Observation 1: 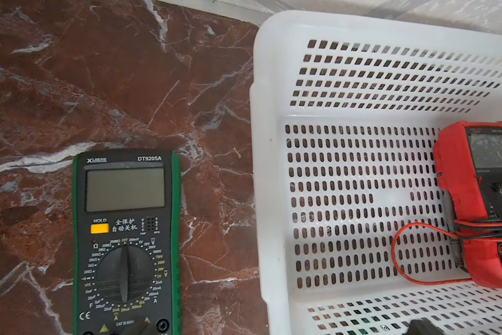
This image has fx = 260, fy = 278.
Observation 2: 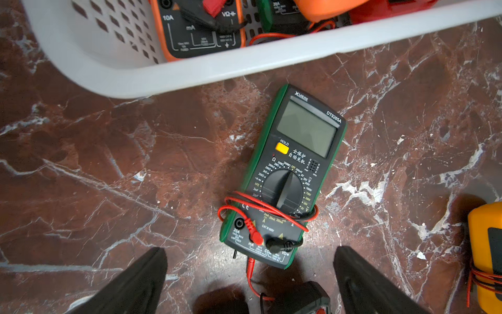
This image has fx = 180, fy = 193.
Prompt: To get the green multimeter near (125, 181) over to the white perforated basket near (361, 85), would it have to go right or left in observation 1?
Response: right

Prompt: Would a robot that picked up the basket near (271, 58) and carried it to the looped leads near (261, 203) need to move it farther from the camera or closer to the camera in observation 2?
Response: farther

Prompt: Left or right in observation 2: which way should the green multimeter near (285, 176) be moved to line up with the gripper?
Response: left

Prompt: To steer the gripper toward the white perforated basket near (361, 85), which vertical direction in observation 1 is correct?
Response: up

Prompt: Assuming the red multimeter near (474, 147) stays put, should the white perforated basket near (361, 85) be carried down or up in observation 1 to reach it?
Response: down

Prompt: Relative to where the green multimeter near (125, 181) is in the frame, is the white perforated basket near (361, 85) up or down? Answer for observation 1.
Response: up

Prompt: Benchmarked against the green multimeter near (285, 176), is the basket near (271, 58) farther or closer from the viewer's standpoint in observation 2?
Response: closer

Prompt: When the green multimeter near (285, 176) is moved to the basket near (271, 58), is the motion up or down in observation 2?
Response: up

